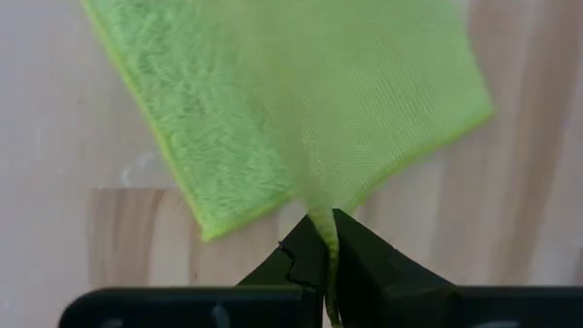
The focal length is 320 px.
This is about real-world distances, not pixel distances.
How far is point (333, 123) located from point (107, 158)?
0.100 m

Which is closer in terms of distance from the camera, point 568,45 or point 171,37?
point 171,37

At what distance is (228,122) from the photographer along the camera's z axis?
0.452ft

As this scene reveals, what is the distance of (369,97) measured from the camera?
149 mm

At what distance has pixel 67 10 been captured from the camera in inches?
4.75

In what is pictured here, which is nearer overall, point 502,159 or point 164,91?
point 164,91

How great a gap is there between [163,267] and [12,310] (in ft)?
0.215

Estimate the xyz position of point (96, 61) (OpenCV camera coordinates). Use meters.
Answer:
(-0.077, -0.041, 0.126)

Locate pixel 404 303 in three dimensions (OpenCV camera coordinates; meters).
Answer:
(0.017, 0.021, 0.047)

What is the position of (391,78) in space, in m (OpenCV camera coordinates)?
(0.048, -0.041, 0.149)

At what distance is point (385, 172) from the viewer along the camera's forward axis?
15.9cm

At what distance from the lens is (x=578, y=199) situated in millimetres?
195

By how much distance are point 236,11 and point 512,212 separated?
19.0 cm

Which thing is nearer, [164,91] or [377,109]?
[164,91]

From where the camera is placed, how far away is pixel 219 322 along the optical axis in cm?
3.5

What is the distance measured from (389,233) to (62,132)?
0.161 metres

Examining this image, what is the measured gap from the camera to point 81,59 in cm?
12.5

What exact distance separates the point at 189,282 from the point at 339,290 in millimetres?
95

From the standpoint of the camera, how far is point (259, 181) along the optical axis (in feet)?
0.479

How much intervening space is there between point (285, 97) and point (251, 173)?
38 mm

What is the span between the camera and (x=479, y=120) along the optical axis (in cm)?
16.3

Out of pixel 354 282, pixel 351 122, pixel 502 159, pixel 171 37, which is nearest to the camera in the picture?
pixel 354 282

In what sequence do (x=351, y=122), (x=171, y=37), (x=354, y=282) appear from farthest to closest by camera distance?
(x=351, y=122) > (x=171, y=37) > (x=354, y=282)
